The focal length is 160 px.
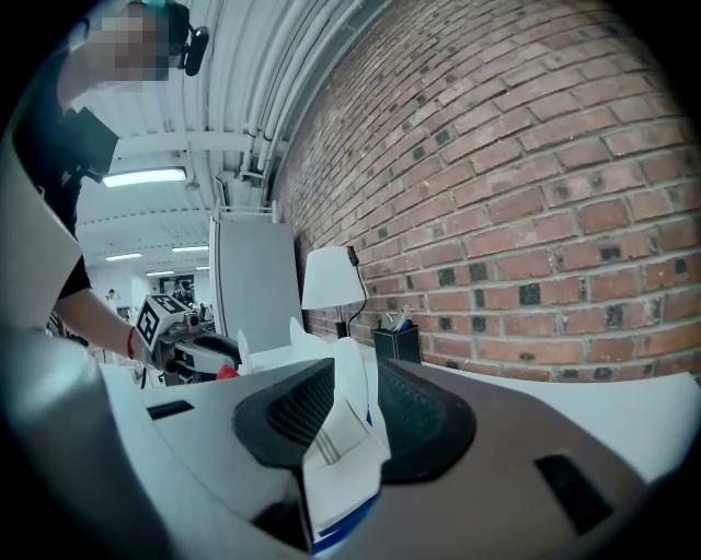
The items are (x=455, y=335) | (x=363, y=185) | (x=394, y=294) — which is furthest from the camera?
(x=363, y=185)

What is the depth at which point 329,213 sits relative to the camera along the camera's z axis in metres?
0.83

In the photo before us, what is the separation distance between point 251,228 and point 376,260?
2.954 feet

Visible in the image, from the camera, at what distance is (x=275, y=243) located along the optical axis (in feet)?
3.51

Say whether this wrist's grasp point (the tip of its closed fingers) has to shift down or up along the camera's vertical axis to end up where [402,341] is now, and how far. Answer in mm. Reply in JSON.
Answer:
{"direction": "down", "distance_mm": 97}

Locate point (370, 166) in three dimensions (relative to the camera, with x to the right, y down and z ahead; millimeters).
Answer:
(72, -419, 545)

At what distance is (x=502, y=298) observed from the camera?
271mm

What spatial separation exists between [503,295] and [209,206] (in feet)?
13.62

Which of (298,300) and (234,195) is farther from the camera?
(234,195)

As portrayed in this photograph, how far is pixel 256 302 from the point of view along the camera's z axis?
3.133ft

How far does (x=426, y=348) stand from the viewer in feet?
1.41

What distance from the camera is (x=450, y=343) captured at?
0.37 meters

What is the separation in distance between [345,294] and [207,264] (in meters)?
5.01

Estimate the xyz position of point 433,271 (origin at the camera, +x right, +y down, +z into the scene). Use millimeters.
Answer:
(213, -19, 404)

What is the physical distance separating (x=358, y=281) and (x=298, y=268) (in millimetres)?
952

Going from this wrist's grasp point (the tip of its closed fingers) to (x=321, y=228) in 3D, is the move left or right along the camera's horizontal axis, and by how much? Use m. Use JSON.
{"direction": "left", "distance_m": 0.162}

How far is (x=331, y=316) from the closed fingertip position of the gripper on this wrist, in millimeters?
811

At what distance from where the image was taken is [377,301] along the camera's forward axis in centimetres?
58.7

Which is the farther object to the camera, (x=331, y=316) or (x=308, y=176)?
(x=308, y=176)

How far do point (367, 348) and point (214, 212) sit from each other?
3968 millimetres

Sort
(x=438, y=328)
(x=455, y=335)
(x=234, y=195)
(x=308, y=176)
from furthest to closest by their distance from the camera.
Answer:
(x=234, y=195)
(x=308, y=176)
(x=438, y=328)
(x=455, y=335)

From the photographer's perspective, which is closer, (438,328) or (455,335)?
(455,335)

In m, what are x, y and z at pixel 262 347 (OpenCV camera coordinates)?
(-0.566, 0.435, 0.936)

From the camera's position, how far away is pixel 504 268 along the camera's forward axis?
26.5 centimetres

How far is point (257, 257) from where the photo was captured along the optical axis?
99.0 centimetres

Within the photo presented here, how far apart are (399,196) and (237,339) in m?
1.11

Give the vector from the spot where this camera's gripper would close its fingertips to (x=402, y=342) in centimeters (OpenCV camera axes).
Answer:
(12.9, 10.0, 26.5)
